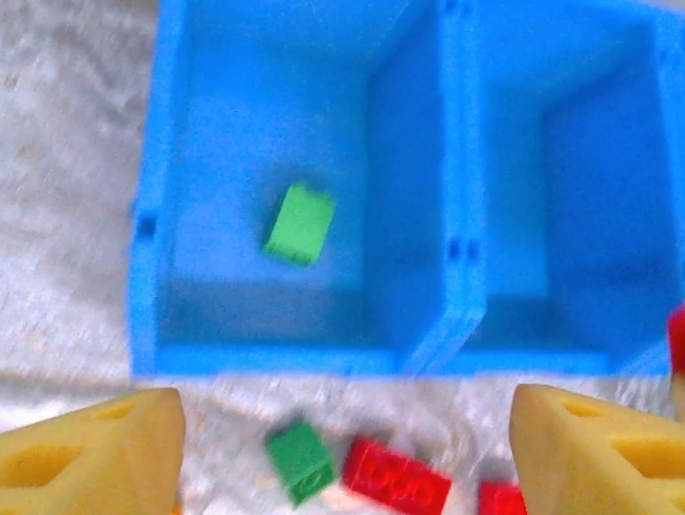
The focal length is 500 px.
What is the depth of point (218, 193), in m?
0.323
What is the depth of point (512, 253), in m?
0.382
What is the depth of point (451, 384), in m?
0.352
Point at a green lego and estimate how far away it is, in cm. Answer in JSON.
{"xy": [304, 216], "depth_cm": 30.5}
